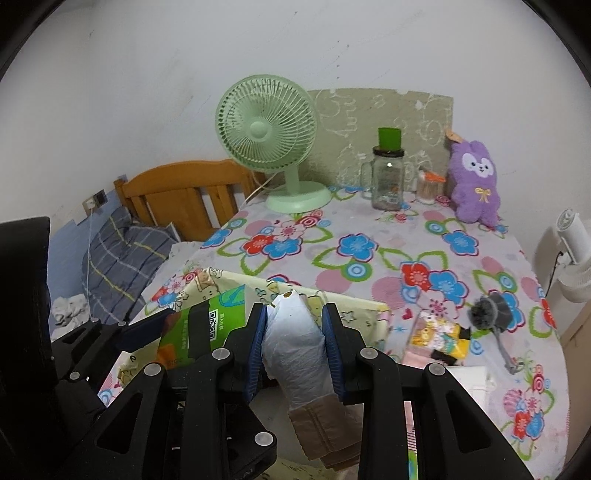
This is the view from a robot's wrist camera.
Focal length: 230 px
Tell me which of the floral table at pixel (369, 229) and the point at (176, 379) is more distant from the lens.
The floral table at pixel (369, 229)
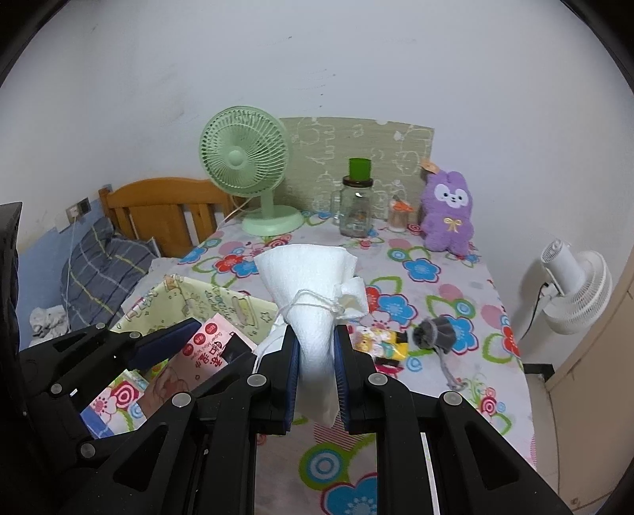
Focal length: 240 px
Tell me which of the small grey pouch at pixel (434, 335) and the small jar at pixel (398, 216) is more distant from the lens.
The small jar
